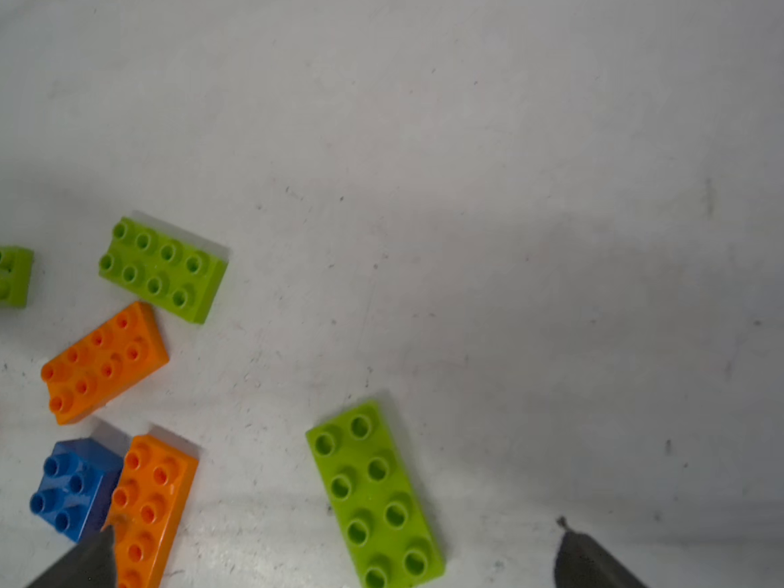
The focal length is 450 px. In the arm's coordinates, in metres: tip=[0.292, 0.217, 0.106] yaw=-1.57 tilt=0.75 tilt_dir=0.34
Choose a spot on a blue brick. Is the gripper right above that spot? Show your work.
Blue brick: at (76, 489)
Going straight down, the gripper lands at: (410, 496)
Error right in the image ≈ -0.153 m
Error up in the image ≈ -0.004 m
Image right, in the arm's axes = (cos(yaw), sin(yaw)) = (cos(-1.57), sin(-1.57)) = (0.001, -1.000)
Image up, in the arm's axes = (-sin(yaw), cos(yaw)) = (1.000, 0.001)
Move = error right × image right + error up × image up = -0.153 × (0.001, -1.000) + (-0.004) × (1.000, 0.001) = (-0.004, 0.153) m
New position = tip + move = (0.292, 0.217) + (-0.004, 0.153) = (0.288, 0.370) m
Distance to move = √((-0.004)² + 0.153²) = 0.153 m
Lined up (within 0.02 m)? 0.153 ≥ 0.02, so no
